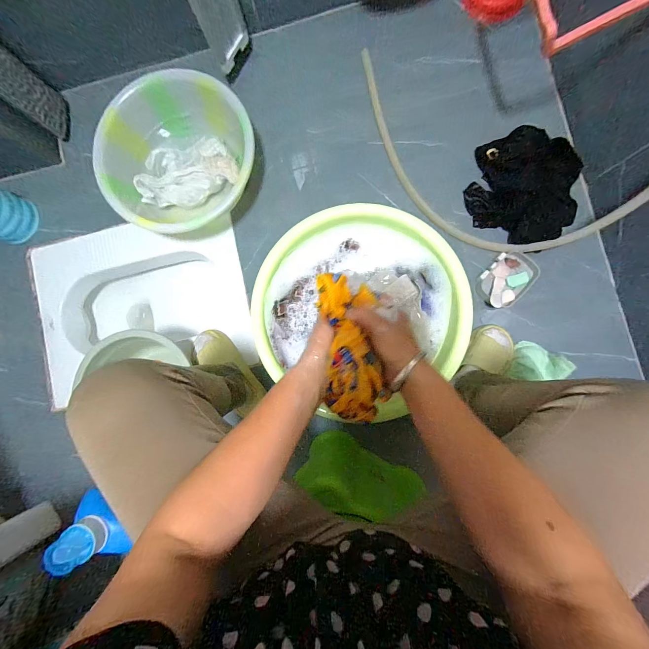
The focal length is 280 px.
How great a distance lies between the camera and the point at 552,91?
2.199ft

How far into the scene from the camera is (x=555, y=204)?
2.050 feet

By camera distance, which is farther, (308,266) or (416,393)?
(308,266)

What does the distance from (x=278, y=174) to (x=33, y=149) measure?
0.633 meters

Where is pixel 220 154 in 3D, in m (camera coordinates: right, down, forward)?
(-0.265, -0.432, 0.720)

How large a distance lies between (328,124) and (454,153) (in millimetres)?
328

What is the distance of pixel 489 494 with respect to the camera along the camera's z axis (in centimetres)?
25.7

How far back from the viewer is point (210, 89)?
615 mm

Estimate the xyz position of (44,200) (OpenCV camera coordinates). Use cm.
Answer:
(-76.7, -33.9, 77.8)

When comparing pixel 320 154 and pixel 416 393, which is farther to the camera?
pixel 320 154

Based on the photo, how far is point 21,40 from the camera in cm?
65.1

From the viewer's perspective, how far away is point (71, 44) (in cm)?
73.6

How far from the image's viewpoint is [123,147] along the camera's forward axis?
688 mm

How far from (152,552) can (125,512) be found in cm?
7.1

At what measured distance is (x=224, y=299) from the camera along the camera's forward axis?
1033mm

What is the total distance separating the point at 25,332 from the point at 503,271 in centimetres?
148.1

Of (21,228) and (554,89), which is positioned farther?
(21,228)

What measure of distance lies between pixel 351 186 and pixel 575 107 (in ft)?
1.769

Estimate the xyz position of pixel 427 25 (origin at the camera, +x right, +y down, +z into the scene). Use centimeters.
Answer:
(26.1, -75.8, 72.0)

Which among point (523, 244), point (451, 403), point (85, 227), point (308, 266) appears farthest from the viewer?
point (85, 227)

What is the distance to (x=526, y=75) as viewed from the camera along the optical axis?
26.37 inches

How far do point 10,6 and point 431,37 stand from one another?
3.157 ft

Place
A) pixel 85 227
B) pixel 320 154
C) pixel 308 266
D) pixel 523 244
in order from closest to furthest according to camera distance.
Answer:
pixel 308 266
pixel 523 244
pixel 320 154
pixel 85 227
